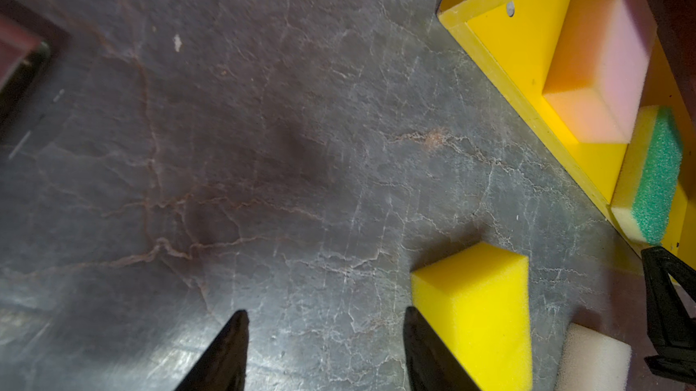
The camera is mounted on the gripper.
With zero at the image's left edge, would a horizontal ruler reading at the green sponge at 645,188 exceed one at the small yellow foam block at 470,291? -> yes
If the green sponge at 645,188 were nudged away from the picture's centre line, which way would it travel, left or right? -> right
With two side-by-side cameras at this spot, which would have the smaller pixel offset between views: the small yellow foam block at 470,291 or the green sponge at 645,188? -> the green sponge
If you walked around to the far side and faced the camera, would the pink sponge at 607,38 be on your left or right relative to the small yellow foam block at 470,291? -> left
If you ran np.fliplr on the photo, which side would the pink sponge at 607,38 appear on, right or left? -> left
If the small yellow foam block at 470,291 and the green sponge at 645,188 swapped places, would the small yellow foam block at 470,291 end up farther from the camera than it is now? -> yes
